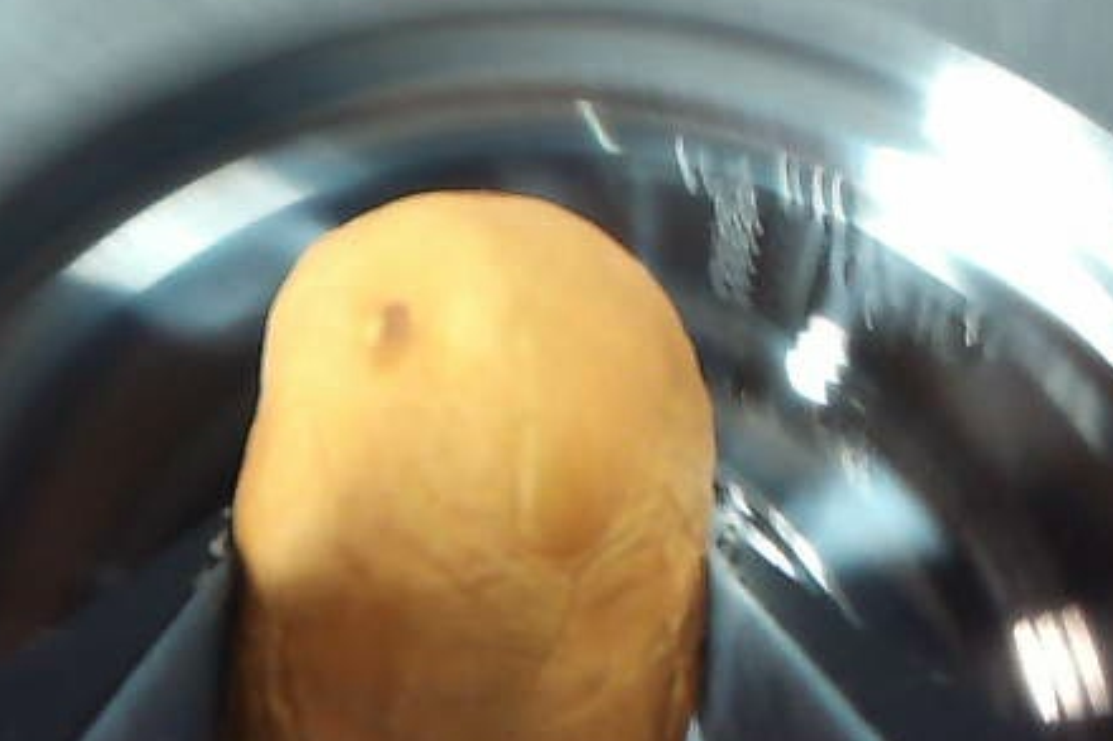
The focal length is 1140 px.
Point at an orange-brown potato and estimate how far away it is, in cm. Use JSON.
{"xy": [474, 496], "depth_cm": 9.7}
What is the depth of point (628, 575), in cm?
10.2
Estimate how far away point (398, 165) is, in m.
0.20
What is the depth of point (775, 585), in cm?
11.4
